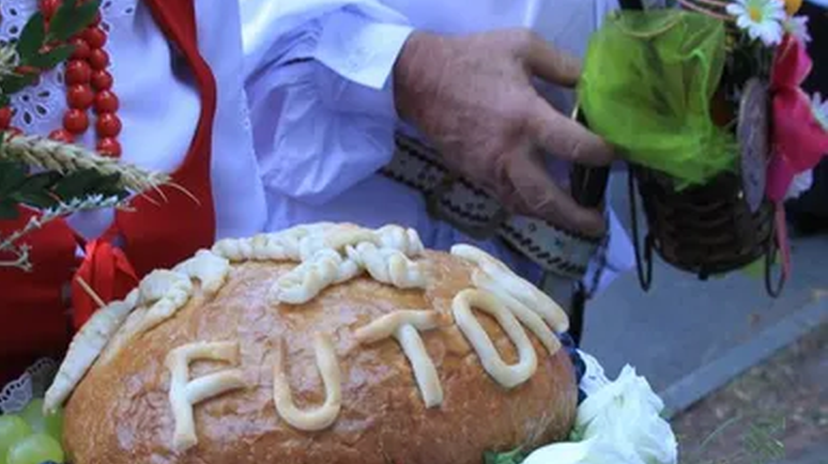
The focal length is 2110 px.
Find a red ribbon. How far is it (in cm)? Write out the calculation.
Location: (101, 279)
Opposite edges: (75, 328), (116, 249)
Size in pixels = sqrt((116 - 75)^2 + (328 - 249)^2) = 89 px
Actual size ≈ 5.1 cm
Distance = focal length * actual size / size in pixels = 2110 * 5.1 / 89 = 120.9 cm
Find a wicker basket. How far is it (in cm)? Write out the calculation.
Location: (702, 227)
Opposite edges: (632, 206), (775, 251)
Size in pixels = sqrt((775 - 632)^2 + (251 - 206)^2) = 150 px
Actual size ≈ 12.1 cm
Distance = focal length * actual size / size in pixels = 2110 * 12.1 / 150 = 170.2 cm
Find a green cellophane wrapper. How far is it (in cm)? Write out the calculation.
Location: (660, 93)
Opposite edges: (625, 13), (698, 184)
Size in pixels = sqrt((698 - 625)^2 + (184 - 13)^2) = 186 px
Actual size ≈ 14.0 cm
Distance = focal length * actual size / size in pixels = 2110 * 14.0 / 186 = 158.8 cm
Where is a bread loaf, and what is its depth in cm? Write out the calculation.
Location: (313, 379)
Opposite edges: (48, 405), (561, 349)
Size in pixels = sqrt((561 - 48)^2 + (405 - 349)^2) = 516 px
Actual size ≈ 28.5 cm
Distance = focal length * actual size / size in pixels = 2110 * 28.5 / 516 = 116.5 cm
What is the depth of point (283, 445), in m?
1.135
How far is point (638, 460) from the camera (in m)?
1.146
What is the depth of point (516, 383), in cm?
117.4
